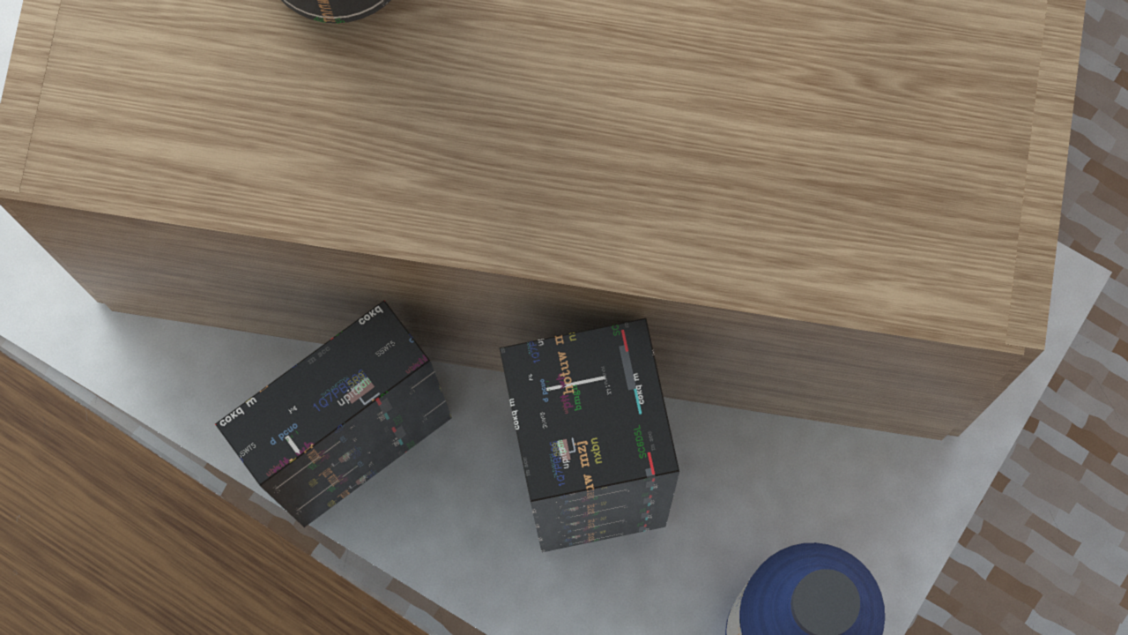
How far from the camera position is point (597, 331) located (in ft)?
3.355

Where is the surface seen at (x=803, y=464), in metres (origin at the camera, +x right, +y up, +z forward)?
(0.130, -0.080, 1.221)

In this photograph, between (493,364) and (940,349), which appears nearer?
(940,349)

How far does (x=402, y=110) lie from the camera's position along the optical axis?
39.97 inches

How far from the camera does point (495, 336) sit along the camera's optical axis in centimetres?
113.9

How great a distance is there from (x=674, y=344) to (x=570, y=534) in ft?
0.428

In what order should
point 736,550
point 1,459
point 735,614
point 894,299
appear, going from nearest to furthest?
1. point 894,299
2. point 735,614
3. point 736,550
4. point 1,459

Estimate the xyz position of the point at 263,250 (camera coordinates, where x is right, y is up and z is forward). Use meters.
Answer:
(-0.138, 0.031, 1.028)

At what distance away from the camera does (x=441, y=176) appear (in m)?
1.009

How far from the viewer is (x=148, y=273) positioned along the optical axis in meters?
1.125

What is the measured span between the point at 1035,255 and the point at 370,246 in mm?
296

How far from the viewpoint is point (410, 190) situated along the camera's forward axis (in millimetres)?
1007

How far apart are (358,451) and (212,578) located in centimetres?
84.8

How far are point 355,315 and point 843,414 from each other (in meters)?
0.266

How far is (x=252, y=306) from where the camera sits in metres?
1.165

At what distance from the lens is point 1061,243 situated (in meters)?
1.244

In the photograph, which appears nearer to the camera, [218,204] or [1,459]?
[218,204]

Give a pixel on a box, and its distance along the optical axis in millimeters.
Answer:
(338,415), 1062 millimeters
